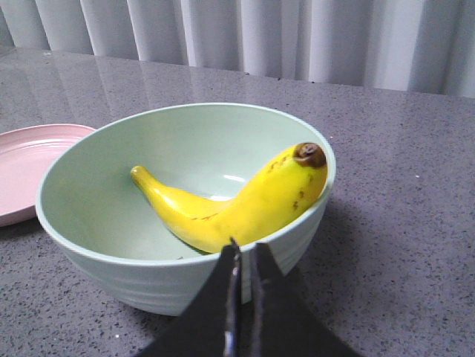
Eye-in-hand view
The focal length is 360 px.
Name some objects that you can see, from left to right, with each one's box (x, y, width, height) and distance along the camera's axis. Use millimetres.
1. pink plate: [0, 124, 94, 103], 461 mm
2. light green bowl: [36, 103, 299, 212], 282 mm
3. yellow banana: [131, 143, 196, 109], 190 mm

